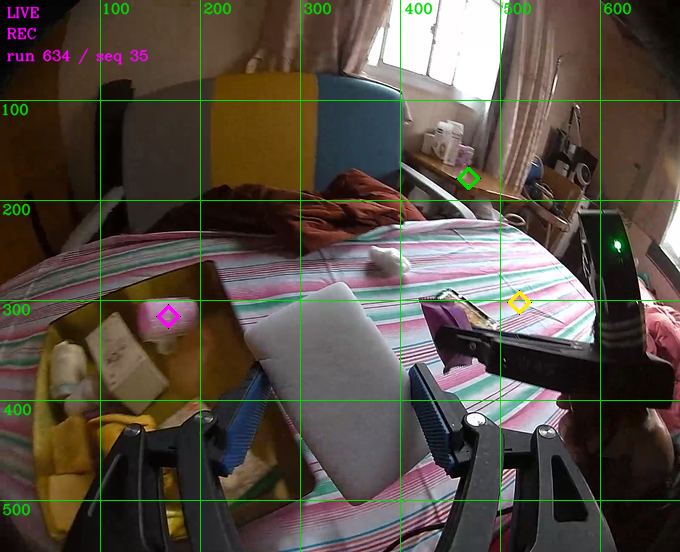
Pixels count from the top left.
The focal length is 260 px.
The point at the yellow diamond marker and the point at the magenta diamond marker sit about 0.552 m from each other.
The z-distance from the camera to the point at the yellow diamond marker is 0.414 m.
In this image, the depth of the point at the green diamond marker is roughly 0.997 m.
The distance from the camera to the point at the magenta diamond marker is 0.223 m.
